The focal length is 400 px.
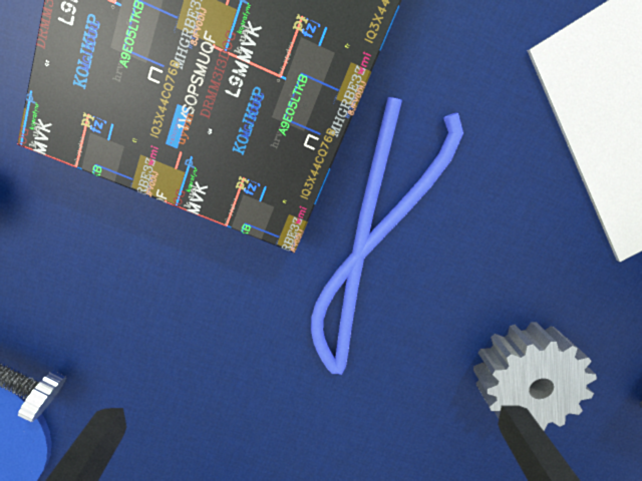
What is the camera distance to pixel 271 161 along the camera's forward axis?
16.0cm

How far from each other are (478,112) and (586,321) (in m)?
0.122

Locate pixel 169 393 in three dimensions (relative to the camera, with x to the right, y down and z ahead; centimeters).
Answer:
(-8.2, 8.3, 21.8)

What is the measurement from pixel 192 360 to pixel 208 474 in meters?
0.078

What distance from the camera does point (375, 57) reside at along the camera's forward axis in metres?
0.149

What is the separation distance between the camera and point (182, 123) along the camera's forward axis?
0.511ft

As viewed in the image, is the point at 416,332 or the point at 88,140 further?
the point at 416,332

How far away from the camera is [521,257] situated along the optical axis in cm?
19.5

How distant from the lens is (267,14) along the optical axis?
144 mm

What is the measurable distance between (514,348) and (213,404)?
0.160 m

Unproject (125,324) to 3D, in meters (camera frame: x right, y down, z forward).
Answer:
(-0.100, 0.043, 0.205)

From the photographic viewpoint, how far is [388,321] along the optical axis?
0.206m

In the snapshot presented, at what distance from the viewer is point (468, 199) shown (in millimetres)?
187

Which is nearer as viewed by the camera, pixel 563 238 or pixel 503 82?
pixel 503 82

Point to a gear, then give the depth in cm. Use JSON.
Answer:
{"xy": [530, 364], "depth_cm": 19.2}

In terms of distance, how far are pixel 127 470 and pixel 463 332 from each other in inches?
8.16

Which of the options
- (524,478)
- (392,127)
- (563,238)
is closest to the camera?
(392,127)

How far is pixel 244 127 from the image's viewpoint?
15.6 centimetres
